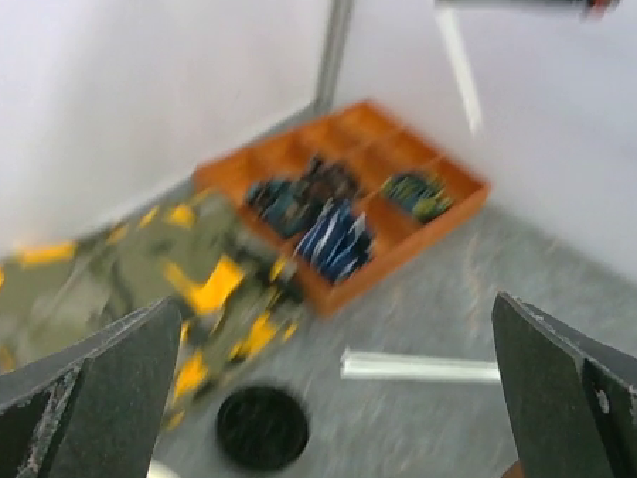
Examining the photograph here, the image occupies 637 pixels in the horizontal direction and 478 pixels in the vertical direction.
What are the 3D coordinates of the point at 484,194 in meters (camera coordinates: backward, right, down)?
(-0.815, 0.247, -0.066)

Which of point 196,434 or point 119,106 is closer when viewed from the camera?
point 196,434

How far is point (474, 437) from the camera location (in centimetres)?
57.8

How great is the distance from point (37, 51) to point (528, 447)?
21.56 inches

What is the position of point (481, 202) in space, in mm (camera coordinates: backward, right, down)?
(-830, 247, -54)

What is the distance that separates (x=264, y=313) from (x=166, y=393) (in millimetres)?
474

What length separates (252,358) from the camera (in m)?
0.589

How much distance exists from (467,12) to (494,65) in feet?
0.279

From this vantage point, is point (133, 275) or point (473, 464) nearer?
point (473, 464)

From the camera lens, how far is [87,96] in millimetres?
592

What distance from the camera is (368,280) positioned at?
68.3cm

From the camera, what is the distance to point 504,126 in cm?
83.2

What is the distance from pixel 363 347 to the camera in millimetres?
637

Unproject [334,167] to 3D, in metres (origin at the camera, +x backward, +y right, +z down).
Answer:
(-0.749, 0.022, -0.096)

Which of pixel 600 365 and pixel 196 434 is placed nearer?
pixel 600 365

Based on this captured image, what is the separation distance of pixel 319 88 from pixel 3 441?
0.953 meters

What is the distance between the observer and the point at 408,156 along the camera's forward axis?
87.7 cm

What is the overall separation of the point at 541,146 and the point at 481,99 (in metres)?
0.113

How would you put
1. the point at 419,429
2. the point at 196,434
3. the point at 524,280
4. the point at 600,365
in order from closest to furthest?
the point at 600,365 < the point at 196,434 < the point at 419,429 < the point at 524,280

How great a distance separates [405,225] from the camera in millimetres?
732

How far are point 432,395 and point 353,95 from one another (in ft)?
1.842

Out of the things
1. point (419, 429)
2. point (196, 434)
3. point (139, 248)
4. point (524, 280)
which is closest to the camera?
point (196, 434)

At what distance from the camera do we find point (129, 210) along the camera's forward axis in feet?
2.398
